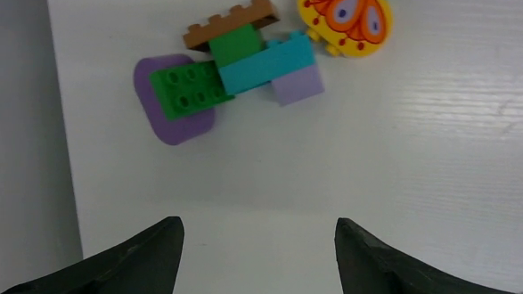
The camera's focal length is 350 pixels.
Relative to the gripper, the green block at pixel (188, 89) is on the left.
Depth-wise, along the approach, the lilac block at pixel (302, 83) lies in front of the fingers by eleven centimetres.
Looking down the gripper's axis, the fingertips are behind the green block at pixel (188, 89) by eleven centimetres.
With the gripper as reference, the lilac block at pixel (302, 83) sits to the right.
